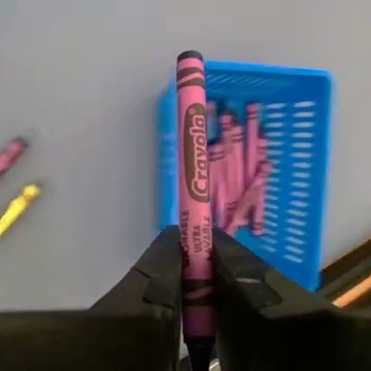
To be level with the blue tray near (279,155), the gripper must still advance 5.9 inches.
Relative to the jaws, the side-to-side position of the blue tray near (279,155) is 3.0 inches right.
